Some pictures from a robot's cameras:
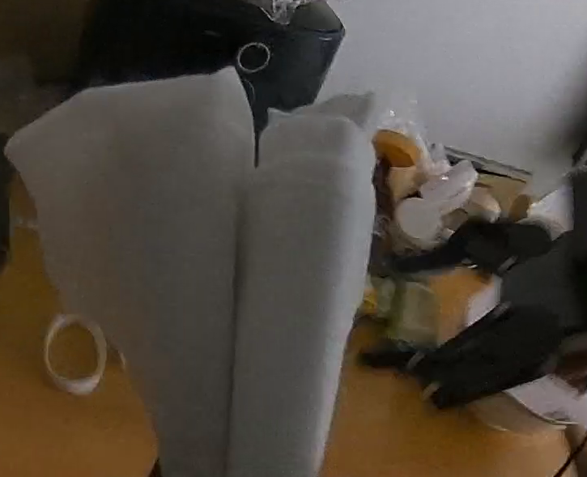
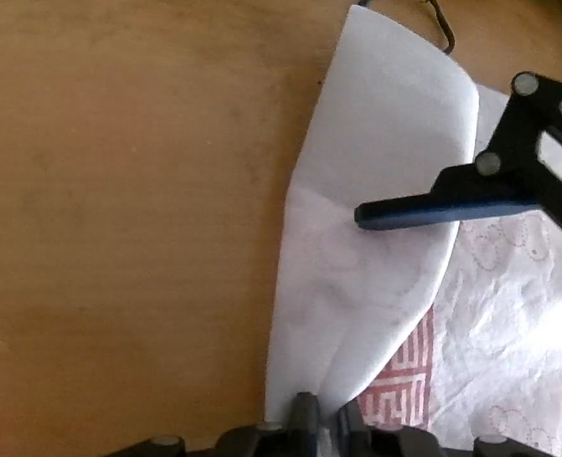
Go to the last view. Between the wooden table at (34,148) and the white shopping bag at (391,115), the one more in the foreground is the wooden table.
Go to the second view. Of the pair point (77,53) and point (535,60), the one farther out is point (535,60).
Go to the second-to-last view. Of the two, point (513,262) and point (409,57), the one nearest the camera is point (513,262).
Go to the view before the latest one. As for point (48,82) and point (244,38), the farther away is point (48,82).
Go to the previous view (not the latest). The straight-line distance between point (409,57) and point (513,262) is 798 mm.
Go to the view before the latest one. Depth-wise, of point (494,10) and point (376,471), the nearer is point (376,471).
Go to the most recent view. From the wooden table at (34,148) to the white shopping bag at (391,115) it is 137 mm.
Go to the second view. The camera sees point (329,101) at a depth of 191 mm.
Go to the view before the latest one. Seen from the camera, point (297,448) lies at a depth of 94 mm.
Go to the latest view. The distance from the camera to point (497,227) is 214 mm.
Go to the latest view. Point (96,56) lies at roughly 162 mm from the camera.
